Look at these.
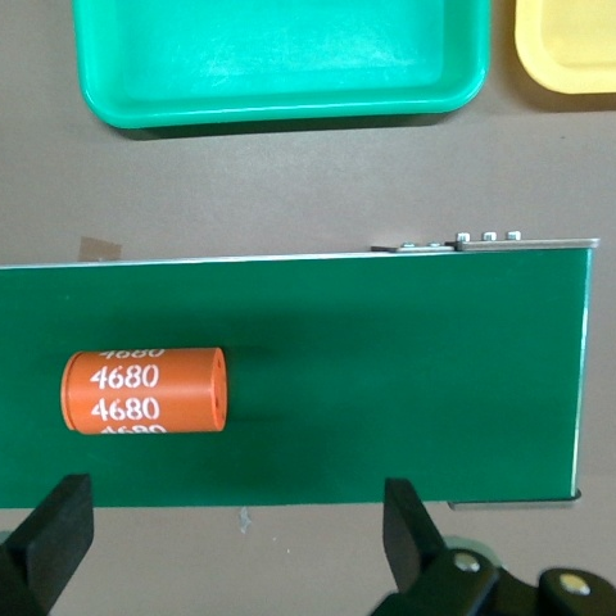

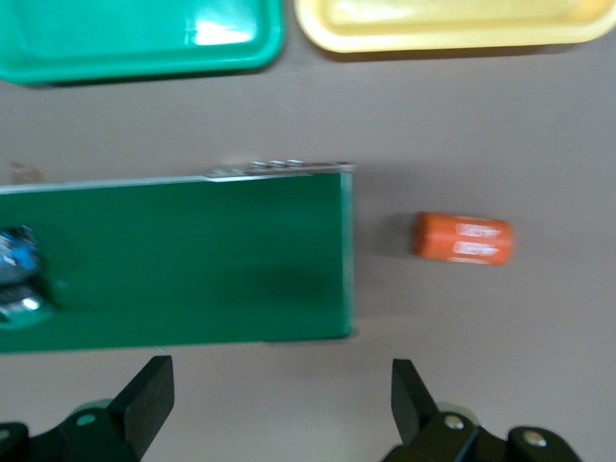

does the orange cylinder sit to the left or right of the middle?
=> right
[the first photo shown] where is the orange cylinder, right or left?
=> left
